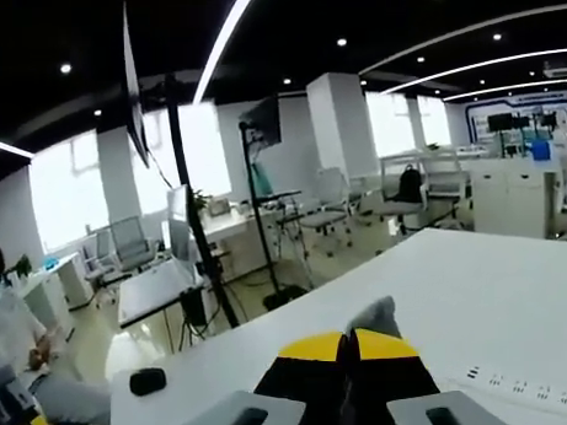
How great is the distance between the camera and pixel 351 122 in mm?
4240

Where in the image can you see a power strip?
(536, 387)

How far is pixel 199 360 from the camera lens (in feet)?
1.643

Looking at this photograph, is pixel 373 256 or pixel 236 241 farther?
pixel 236 241

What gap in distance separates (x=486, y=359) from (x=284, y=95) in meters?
5.396

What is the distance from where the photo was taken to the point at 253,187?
186.9 centimetres

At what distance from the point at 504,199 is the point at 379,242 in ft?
4.968

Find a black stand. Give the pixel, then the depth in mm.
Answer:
(207, 252), 806 mm

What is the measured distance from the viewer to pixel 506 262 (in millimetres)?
497

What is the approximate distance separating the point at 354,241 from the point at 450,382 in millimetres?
2987

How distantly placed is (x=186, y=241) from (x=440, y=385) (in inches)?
24.65

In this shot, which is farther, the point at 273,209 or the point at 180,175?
the point at 273,209

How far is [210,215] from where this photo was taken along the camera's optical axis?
3.000m

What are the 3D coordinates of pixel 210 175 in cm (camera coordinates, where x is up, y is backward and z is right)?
(66.7, -457.8, -133.2)

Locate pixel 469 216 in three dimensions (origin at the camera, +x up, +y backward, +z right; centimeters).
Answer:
(-4.5, -247.2, 213.3)

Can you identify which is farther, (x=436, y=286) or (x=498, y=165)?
(x=498, y=165)

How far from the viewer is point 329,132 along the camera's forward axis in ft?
14.262

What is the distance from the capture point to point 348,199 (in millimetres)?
3335

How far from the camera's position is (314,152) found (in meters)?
5.158
